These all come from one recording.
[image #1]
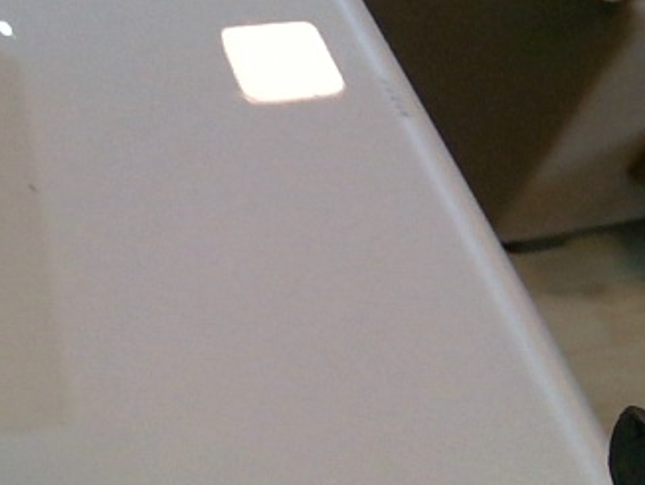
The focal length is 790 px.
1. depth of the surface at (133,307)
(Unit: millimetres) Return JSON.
{"estimate_mm": 445}
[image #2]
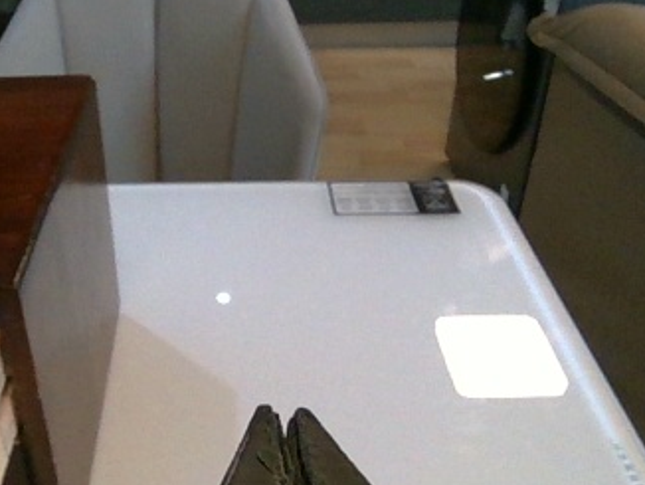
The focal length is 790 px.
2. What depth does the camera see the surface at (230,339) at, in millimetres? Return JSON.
{"estimate_mm": 660}
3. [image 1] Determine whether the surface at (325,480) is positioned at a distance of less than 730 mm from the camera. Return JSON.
{"estimate": true}
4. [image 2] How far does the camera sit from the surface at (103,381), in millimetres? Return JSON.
{"estimate_mm": 569}
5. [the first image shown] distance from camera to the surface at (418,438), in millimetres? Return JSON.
{"estimate_mm": 436}
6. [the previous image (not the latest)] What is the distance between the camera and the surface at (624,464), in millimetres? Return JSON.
{"estimate_mm": 104}
